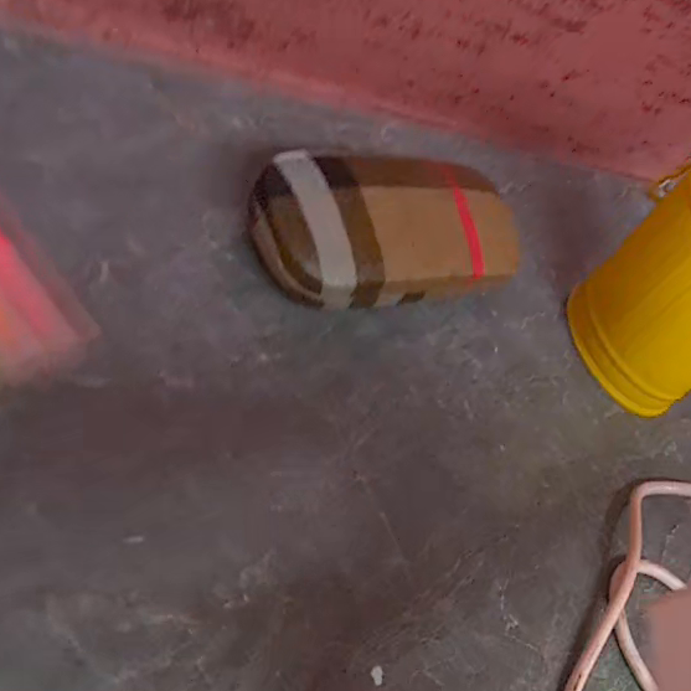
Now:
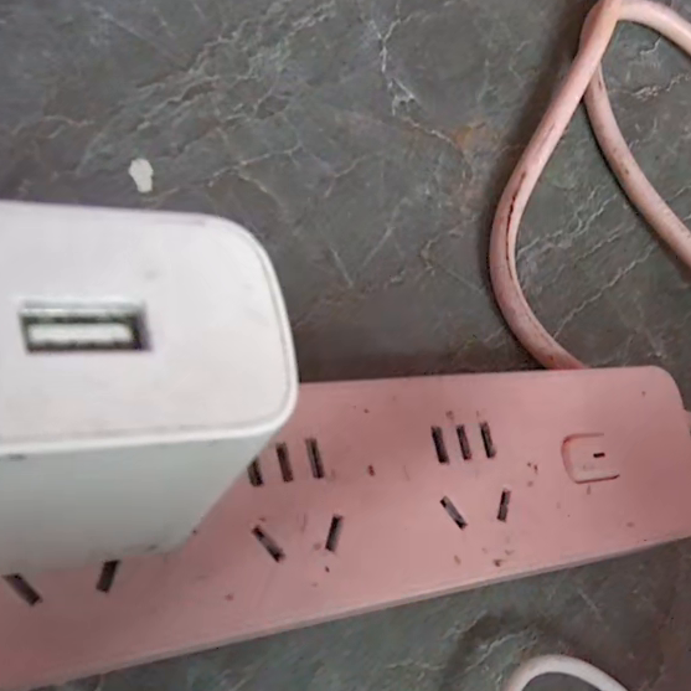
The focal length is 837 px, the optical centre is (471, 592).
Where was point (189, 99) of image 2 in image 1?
[402, 630]
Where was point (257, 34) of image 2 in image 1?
[437, 591]
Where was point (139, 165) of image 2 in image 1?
[376, 669]
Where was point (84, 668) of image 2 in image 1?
out of view
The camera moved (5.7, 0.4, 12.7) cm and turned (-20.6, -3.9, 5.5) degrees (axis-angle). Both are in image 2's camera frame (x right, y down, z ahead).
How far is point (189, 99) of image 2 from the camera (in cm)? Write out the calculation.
Same point in image 1: (402, 630)
Lens distortion: small, but non-square pixels can throw off triangulation
Depth by eye ≈ 19.6 cm
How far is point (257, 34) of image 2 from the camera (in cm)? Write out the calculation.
Same point in image 1: (437, 591)
Lens distortion: small, but non-square pixels can throw off triangulation
Depth by eye ≈ 20.9 cm
